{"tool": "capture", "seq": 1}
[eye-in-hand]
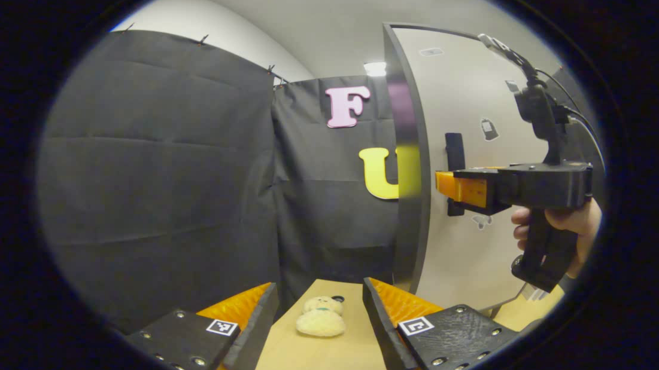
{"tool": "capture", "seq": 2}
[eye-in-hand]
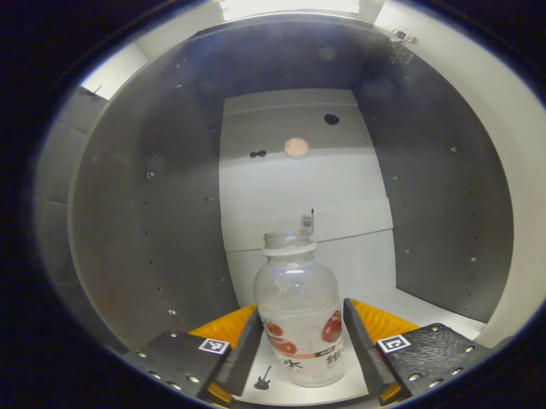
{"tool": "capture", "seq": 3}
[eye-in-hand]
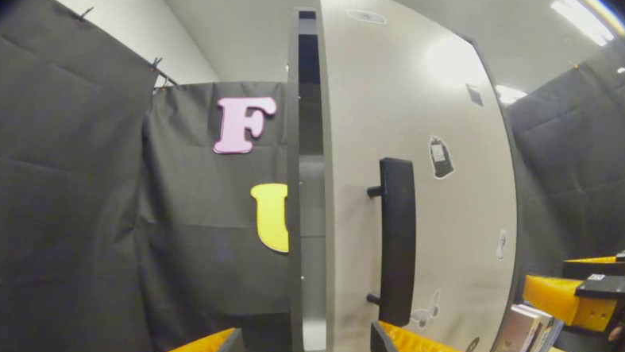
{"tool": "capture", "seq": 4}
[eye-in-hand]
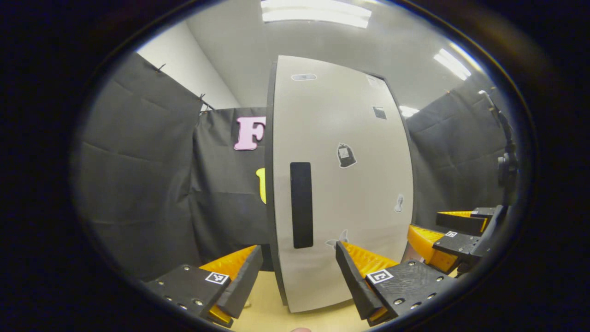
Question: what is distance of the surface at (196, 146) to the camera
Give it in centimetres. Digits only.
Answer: 91.4

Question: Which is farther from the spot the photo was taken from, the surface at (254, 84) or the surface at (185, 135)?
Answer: surface at (254, 84)

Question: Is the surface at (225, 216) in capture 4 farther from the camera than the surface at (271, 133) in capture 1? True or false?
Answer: false

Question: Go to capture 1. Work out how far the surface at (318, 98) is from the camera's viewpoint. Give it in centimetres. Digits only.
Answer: 126.0

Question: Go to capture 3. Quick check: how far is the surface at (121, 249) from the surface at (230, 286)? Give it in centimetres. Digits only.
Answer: 44.9

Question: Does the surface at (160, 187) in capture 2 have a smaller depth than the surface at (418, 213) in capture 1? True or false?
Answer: true

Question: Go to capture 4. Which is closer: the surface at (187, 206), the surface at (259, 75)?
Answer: surface at (187, 206)

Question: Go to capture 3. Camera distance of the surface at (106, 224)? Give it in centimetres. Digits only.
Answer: 67.9

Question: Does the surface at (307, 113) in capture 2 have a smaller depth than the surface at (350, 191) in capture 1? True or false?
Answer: true

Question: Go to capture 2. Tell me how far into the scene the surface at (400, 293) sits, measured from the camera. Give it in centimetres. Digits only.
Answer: 26.7

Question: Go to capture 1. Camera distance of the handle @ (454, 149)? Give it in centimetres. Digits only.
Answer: 25.8

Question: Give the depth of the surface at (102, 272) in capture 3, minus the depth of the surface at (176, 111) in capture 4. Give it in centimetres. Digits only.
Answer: -14.7

